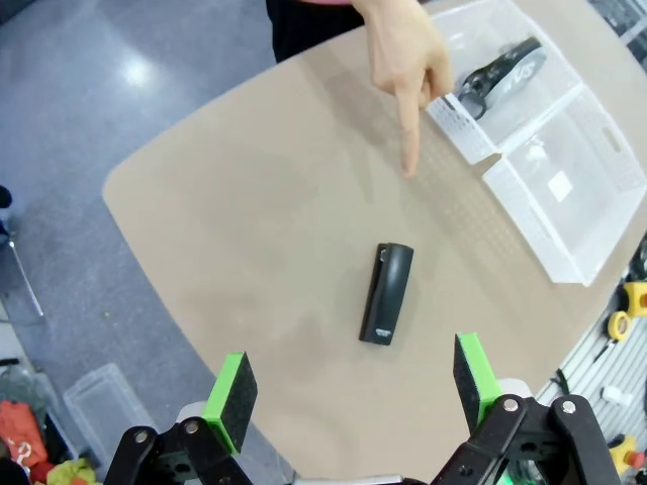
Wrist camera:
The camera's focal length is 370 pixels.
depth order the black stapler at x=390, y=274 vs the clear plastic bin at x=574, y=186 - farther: The clear plastic bin.
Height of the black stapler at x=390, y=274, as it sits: 53mm.
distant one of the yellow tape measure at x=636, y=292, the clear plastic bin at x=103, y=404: The clear plastic bin.
